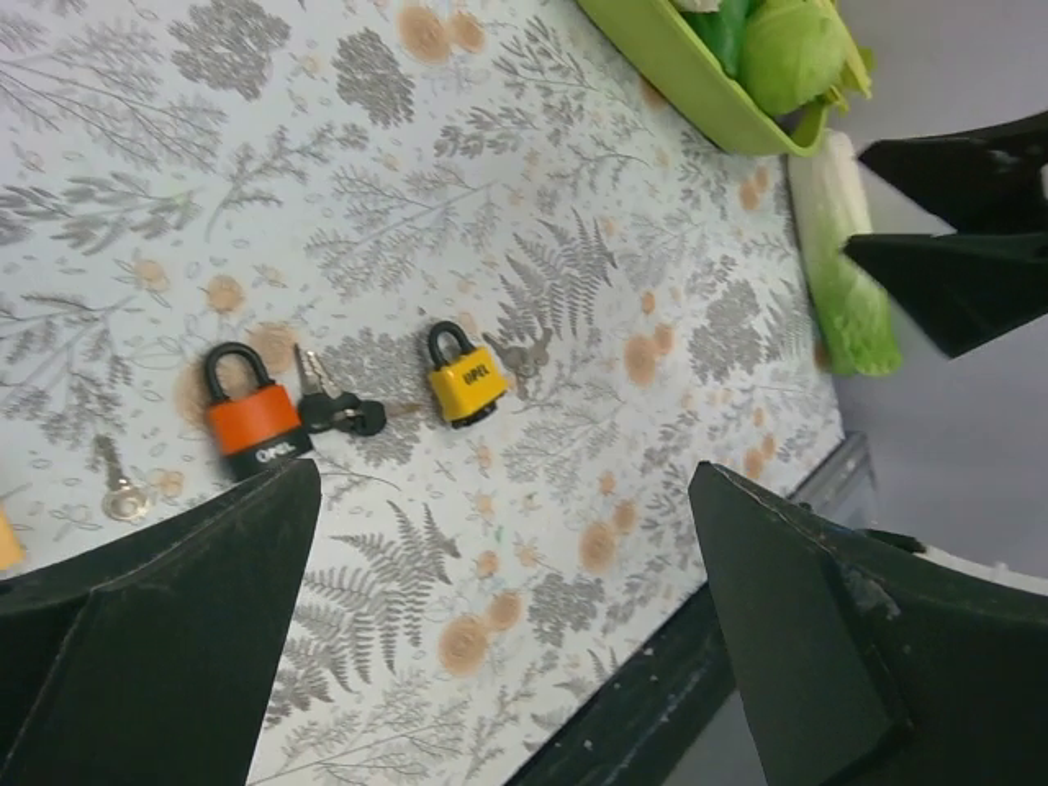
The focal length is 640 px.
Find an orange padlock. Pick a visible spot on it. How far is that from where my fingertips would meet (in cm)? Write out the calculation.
Where the fingertips would meet: pixel (505, 476), depth ≈ 14.9 cm
Orange padlock: pixel (259, 433), depth ≈ 33.9 cm
Forward = object depth − fingertip depth = 33.9 − 14.9 = 19.0 cm
Right of the fingertips ≈ -13.2 cm
Down from the fingertips ≈ 0.0 cm
Total distance = √(forward² + right² + down²) = √(19.0² + (-13.2)² + 0.0²) = 23.1 cm
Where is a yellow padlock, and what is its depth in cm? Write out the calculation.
Pixel: (467, 383)
Edge pixels: (445, 322), (482, 418)
Apparent span = √((482 − 445)² + (418 − 322)²) = 103 px
Actual span ≈ 7.0 cm
Distance from the camera = focal length × actual span ÷ apparent span = 640 × 7.0 ÷ 103 = 43.5 cm
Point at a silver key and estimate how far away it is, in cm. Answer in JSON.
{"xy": [125, 503], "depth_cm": 31.8}
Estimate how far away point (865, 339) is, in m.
0.77
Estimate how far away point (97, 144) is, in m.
0.32
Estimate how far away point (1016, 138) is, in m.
0.33
